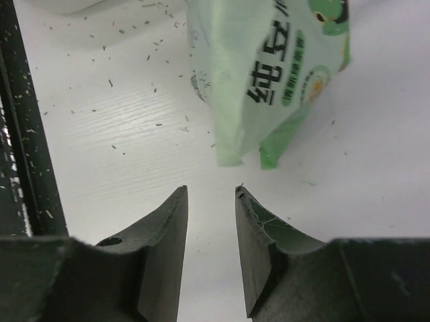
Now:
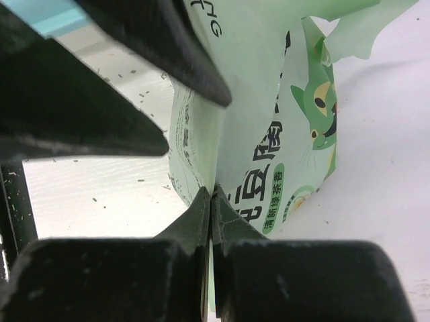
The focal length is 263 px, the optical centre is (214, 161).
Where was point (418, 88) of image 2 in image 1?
[420, 20]
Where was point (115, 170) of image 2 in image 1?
[133, 116]
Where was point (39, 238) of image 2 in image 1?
[59, 189]
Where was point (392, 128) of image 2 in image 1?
[398, 59]
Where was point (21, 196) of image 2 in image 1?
[40, 149]
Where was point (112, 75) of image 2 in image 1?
[127, 27]
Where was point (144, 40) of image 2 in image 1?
moved
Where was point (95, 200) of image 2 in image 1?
[114, 147]
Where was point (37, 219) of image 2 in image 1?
[56, 170]
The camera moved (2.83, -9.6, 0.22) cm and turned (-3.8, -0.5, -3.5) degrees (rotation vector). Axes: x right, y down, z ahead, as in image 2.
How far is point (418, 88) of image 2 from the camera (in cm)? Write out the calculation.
Match in image 1: (420, 20)
Lens distortion: small
Corrected for the turn = (420, 20) rotated by (3.8, 0.5, 3.5) degrees = (441, 9)
Disparity in y = 9 - 88 = -79 px
Pixels from centre = 9 - 161 = -152 px
Depth = (focal length · move down - pixels from centre · move ahead) / disparity = (263 · (-9.6) - (-152) · 0.22) / (-79) = (-2524.8 - (-33.44)) / (-79) = -2491.36 / (-79) = 31.5 cm
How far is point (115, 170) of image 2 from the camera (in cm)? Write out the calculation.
Match in image 1: (133, 116)
Lens distortion: small
Corrected for the turn = (133, 116) rotated by (3.8, 0.5, 3.5) degrees = (138, 93)
Disparity in y = 93 - 170 = -77 px
Pixels from centre = 93 - 161 = -68 px
Depth = (focal length · move down - pixels from centre · move ahead) / disparity = (263 · (-9.6) - (-68) · 0.22) / (-77) = (-2524.8 - (-14.96)) / (-77) = -2509.84 / (-77) = 32.6 cm
